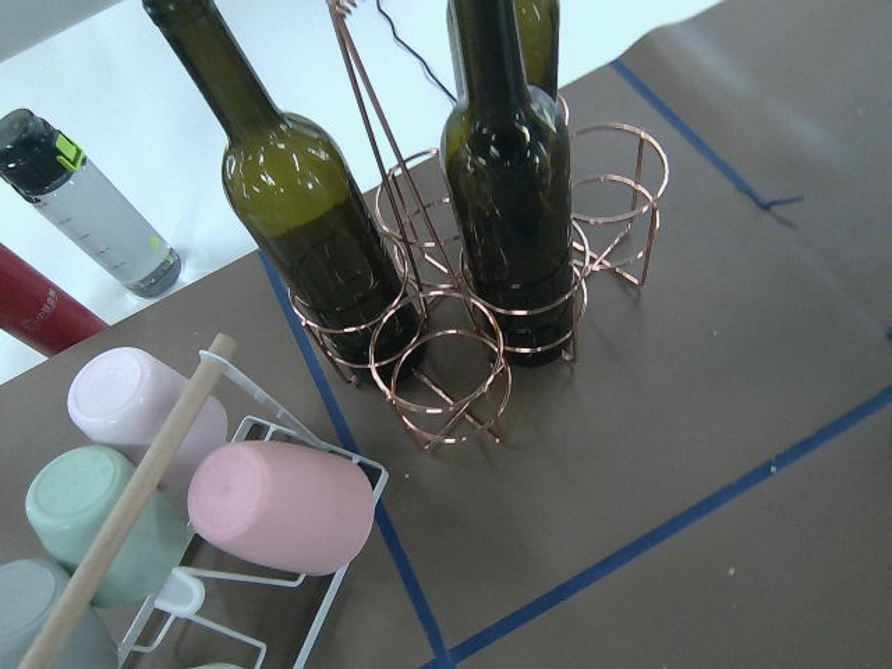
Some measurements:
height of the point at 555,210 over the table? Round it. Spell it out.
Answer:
Eighteen centimetres.
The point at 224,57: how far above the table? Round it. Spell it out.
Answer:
Twenty-nine centimetres.
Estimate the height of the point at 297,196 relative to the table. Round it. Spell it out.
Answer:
Twenty-two centimetres.
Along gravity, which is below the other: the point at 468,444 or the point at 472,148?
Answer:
The point at 468,444.
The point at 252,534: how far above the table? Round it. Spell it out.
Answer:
Fourteen centimetres.
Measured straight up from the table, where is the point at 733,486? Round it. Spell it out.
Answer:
Zero centimetres.
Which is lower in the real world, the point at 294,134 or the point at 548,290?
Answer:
The point at 548,290.
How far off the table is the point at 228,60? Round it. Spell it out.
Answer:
Twenty-nine centimetres.
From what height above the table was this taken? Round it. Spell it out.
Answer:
Forty-eight centimetres.
